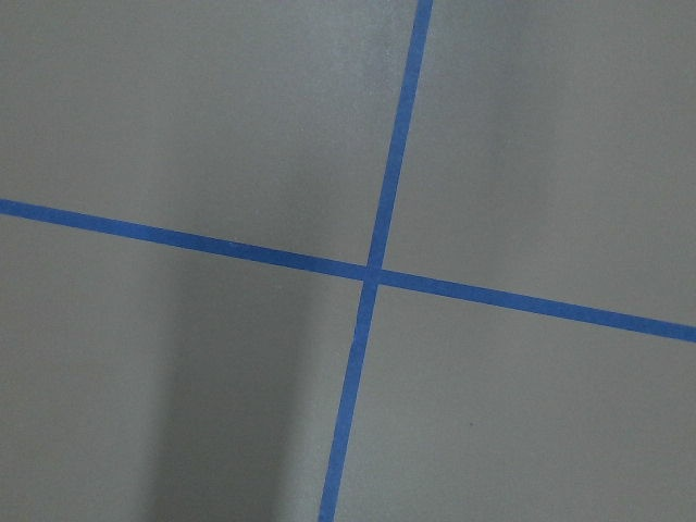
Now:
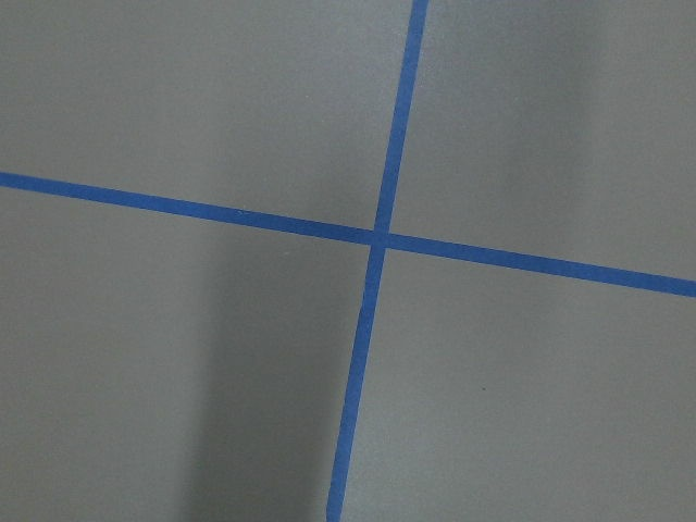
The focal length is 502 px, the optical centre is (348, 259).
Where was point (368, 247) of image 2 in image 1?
[360, 282]
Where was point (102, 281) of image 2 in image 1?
[84, 310]
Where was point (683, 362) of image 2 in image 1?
[660, 400]
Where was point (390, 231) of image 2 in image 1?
[383, 267]
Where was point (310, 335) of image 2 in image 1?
[301, 370]
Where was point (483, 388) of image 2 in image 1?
[471, 424]
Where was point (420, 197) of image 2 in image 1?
[413, 234]
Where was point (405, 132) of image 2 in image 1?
[400, 168]
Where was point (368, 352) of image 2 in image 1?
[358, 388]
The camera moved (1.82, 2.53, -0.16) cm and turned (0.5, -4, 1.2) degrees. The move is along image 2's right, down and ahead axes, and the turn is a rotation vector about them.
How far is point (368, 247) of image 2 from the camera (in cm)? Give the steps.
Match in image 1: (360, 282)
Lens distortion: small
With the camera's turn undone = (360, 282) rotated by (-0.5, 4, -1.2) degrees = (396, 286)
Parallax in y = 286 - 247 = 39 px
Pixels from centre = 286 - 259 = 27 px
Depth = (focal length × move down - pixels from centre × move ahead) / parallax = (502 × 2.53 - 27 × (-0.16)) / 39 = (1270.06 - (-4.32)) / 39 = 1274.38 / 39 = 32.7 cm
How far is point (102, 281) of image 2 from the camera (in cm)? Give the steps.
Match in image 1: (84, 310)
Lens distortion: small
With the camera's turn undone = (84, 310) rotated by (-0.5, 4, -1.2) degrees = (128, 318)
Parallax in y = 318 - 281 = 37 px
Pixels from centre = 318 - 259 = 59 px
Depth = (focal length × move down - pixels from centre × move ahead) / parallax = (502 × 2.53 - 59 × (-0.16)) / 37 = (1270.06 - (-9.44)) / 37 = 1279.5 / 37 = 34.6 cm
